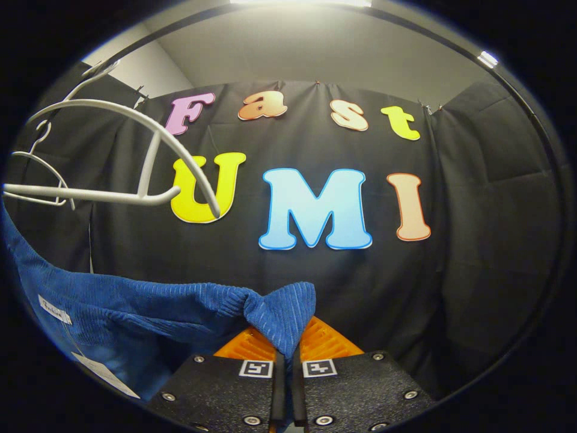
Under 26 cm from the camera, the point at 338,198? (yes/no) no
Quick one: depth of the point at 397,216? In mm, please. 601 mm
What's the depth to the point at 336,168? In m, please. 0.647 m
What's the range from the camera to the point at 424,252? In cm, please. 58.5 cm
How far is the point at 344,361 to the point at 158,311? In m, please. 0.157 m
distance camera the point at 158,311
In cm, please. 12.2 cm
